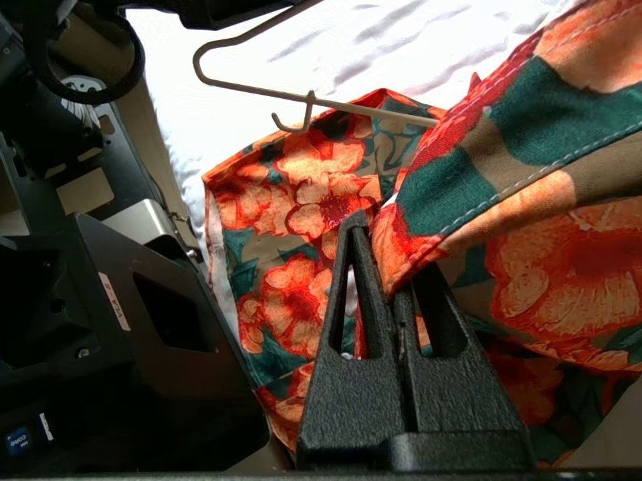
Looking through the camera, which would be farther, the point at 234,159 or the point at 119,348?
the point at 234,159

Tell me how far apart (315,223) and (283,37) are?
0.240 meters

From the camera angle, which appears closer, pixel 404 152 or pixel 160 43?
pixel 404 152

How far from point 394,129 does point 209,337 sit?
0.924 feet

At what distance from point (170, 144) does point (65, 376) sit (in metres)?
0.414

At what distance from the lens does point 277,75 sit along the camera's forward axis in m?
0.521

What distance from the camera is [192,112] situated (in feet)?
1.832

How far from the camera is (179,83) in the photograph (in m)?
0.573

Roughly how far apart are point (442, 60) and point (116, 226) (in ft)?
1.383

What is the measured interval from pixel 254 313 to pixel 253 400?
0.320 ft

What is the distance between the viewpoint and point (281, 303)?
18.43 inches

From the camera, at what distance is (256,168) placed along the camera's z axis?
50.0 centimetres

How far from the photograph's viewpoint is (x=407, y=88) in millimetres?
470

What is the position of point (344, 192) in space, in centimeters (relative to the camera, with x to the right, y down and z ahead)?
(2.6, -5.2, 46.2)

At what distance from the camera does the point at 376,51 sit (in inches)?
19.34

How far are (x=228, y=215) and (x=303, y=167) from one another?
106 millimetres

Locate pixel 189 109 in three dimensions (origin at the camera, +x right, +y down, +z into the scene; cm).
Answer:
(-16.9, -16.9, 56.1)

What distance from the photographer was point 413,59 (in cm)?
47.6

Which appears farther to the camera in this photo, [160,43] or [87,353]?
[160,43]

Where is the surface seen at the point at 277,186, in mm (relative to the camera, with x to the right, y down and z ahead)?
(-49, -61, 492)

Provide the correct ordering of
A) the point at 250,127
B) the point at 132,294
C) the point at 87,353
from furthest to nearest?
the point at 250,127 > the point at 132,294 > the point at 87,353

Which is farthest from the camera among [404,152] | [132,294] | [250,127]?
[250,127]

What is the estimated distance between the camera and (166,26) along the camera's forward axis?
59.4 cm
